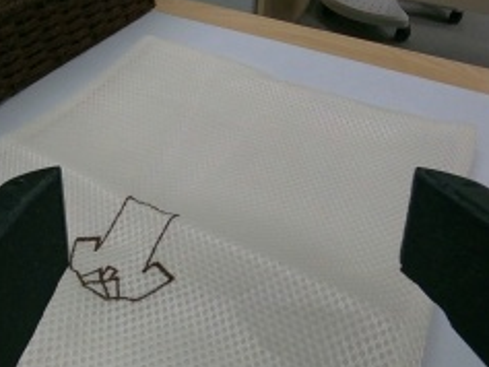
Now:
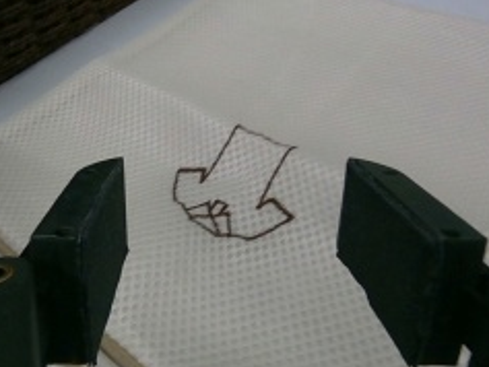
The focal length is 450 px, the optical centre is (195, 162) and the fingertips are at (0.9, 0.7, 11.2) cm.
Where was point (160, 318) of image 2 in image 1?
out of view
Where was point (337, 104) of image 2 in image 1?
[218, 172]
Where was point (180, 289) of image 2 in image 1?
[71, 351]
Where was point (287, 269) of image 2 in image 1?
[167, 325]
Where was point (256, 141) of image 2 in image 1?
[144, 210]
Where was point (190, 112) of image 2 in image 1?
[88, 185]
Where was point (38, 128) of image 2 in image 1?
out of view
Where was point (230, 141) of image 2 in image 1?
[122, 211]
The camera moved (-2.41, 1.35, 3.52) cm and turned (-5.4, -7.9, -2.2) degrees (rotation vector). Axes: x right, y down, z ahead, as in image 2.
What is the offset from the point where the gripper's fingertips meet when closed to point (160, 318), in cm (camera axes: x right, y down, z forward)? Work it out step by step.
In image 1: out of view, so can't triangulate
Estimated depth ≈ 17.2 cm
Right of the camera = (x - centre x) · depth / focal length = (160 - 195) · 17.2 / 450 = -1.3 cm
Down from the camera = (y - centre y) · depth / focal length = (318 - 162) · 17.2 / 450 = 6.0 cm
Offset = (right, down, depth) - fingertips = (-1.3, 6.0, 17.2) - (0.9, 0.7, 11.2) = (-2.2, 5.3, 6.0) cm
Between the fingers? no
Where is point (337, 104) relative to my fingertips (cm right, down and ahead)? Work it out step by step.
In image 1: (218, 172)
Lens distortion: small
Without the rotation = (218, 172) rotated by (5.4, 7.9, 2.2) degrees = (282, 131)
Parallax in x = 282 - 337 = -55 px
Pixels from centre = 282 - 195 = 87 px
Depth = (focal length · move right - pixels from centre · move ahead) / parallax = (450 · (-2.41) - 87 · 3.52) / (-55) = (-1084.5 - 306.24) / (-55) = -1390.74 / (-55) = 25.3 cm
Right of the camera = (x - centre x) · depth / focal length = (337 - 195) · 25.3 / 450 = 8.0 cm
Down from the camera = (y - centre y) · depth / focal length = (104 - 162) · 25.3 / 450 = -3.3 cm
Offset = (right, down, depth) - fingertips = (8.0, -3.3, 25.3) - (0.9, 0.7, 11.2) = (7.1, -4.0, 14.1) cm
Between the fingers? no
